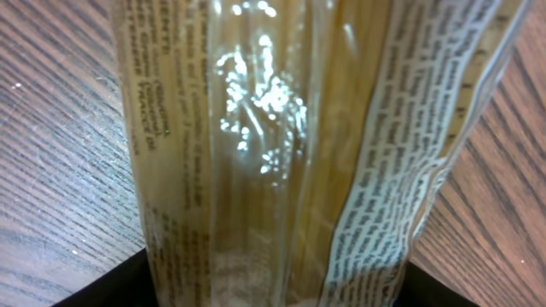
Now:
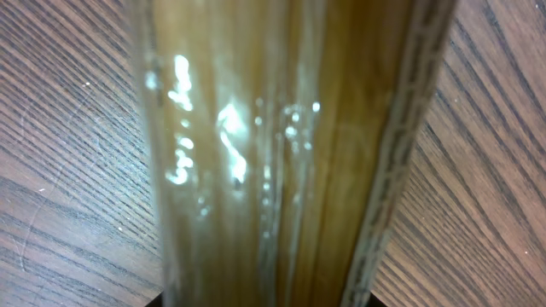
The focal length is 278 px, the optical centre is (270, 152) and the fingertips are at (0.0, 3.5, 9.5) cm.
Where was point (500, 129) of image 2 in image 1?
[500, 132]
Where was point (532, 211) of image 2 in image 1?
[530, 219]
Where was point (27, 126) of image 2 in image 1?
out of view
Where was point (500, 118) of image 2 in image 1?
[500, 121]
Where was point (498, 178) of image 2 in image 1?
[496, 185]
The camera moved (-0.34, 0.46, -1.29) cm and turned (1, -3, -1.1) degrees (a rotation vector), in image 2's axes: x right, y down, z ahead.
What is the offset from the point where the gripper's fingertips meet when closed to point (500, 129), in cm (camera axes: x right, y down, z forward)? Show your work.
In image 1: (500, 132)
Lens distortion: small
Without the rotation = (500, 132) rotated by (-1, 3, 1.1) degrees = (526, 141)
Disparity in x = 526 − 500 = 26 px
Pixels from centre = 526 − 270 = 256 px
Depth = (focal length × move right − pixels from centre × move ahead) ÷ disparity = (278 × (-0.34) − 256 × (-1.29)) ÷ 26 = (-94.52 − (-330.24)) ÷ 26 = 235.72 ÷ 26 = 9.1 cm
Right of the camera = (x − centre x) × depth ÷ focal length = (500 − 270) × 9.1 ÷ 278 = 7.5 cm
Down from the camera = (y − centre y) × depth ÷ focal length = (129 − 152) × 9.1 ÷ 278 = -0.8 cm
From the fingertips = (right, down, depth) − fingertips = (7.5, -0.8, 9.1) − (0.0, 3.5, 9.5) = (7.5, -4.3, -0.4) cm
If I closed now, would that point be between the fingertips? no
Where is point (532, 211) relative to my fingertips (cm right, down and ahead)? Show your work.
In image 1: (530, 219)
Lens distortion: small
Without the rotation = (530, 219) rotated by (-1, 3, 1.1) degrees = (559, 233)
Disparity in x = 559 − 532 = 27 px
Pixels from centre = 559 − 270 = 289 px
Depth = (focal length × move right − pixels from centre × move ahead) ÷ disparity = (278 × (-0.34) − 289 × (-1.29)) ÷ 27 = (-94.52 − (-372.81)) ÷ 27 = 278.29 ÷ 27 = 10.3 cm
Right of the camera = (x − centre x) × depth ÷ focal length = (532 − 270) × 10.3 ÷ 278 = 9.7 cm
Down from the camera = (y − centre y) × depth ÷ focal length = (211 − 152) × 10.3 ÷ 278 = 2.2 cm
From the fingertips = (right, down, depth) − fingertips = (9.7, 2.2, 10.3) − (0.0, 3.5, 9.5) = (9.7, -1.3, 0.8) cm
If I closed now, would that point be between the fingertips? no
